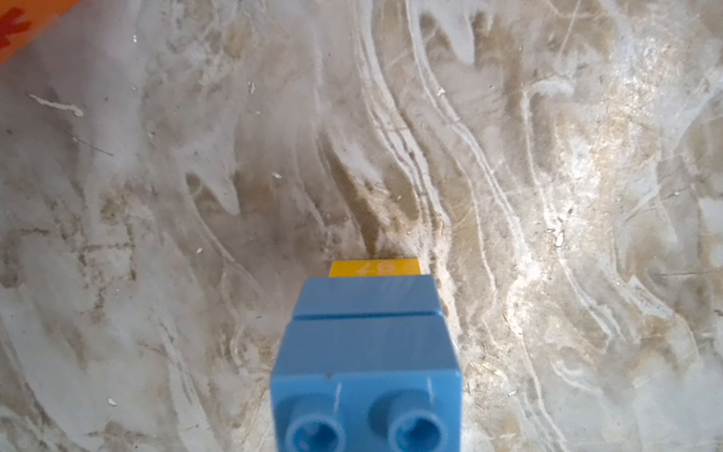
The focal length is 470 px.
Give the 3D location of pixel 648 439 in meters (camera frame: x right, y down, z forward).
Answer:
(0.119, 0.083, 0.188)

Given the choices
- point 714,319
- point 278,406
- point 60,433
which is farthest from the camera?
point 60,433

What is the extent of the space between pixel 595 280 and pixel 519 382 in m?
0.048

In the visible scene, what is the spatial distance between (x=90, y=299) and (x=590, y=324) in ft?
0.631

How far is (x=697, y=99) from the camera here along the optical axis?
0.154 meters

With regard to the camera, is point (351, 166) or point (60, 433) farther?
point (60, 433)

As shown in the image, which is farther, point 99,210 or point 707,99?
point 99,210

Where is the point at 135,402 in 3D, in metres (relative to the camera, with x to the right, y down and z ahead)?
(-0.093, 0.069, 0.195)

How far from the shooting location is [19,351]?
0.191 m

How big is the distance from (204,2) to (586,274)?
0.158 meters

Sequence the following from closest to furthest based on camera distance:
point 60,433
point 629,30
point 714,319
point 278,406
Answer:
point 278,406, point 629,30, point 714,319, point 60,433

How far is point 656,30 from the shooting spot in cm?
14.9

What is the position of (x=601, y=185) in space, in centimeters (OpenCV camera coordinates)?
(8.4, -1.3, 16.2)

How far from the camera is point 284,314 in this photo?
0.594ft

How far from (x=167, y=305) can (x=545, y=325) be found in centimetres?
14.5

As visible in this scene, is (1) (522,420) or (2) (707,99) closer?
(2) (707,99)

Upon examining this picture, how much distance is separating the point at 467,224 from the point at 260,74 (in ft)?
0.282

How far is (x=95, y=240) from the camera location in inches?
6.96

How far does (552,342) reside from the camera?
179mm

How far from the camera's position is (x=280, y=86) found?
0.159m

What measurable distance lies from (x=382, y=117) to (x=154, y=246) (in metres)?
0.095

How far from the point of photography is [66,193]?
173 millimetres

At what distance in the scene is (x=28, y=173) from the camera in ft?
0.562
